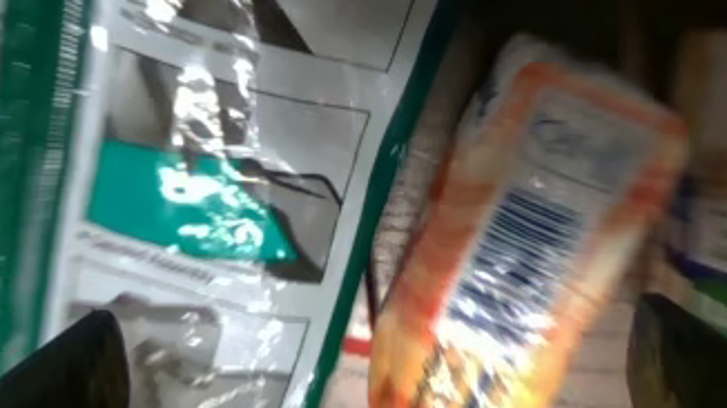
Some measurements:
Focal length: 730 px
(1) Tell me the end-effector-frame translation to the packet at (569,154). Answer in cm. Answer in a sentence.
Solution: The displacement from the fingertips to the packet at (569,154) in the end-effector frame is 3 cm right, 2 cm up and 3 cm forward.
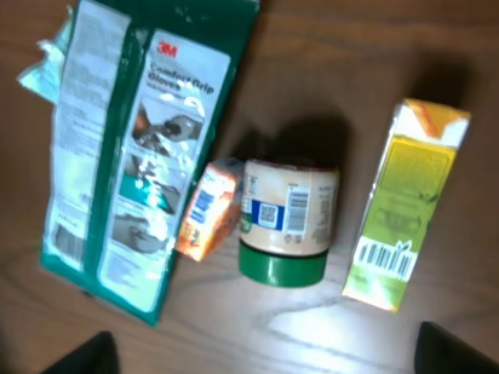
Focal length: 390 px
(2) Tell me the end-effector-frame translation to the packet at (155,50). Answer in cm. Answer in a sentence.
Solution: The displacement from the fingertips to the packet at (155,50) in the end-effector frame is 8 cm left, 6 cm up and 24 cm forward.
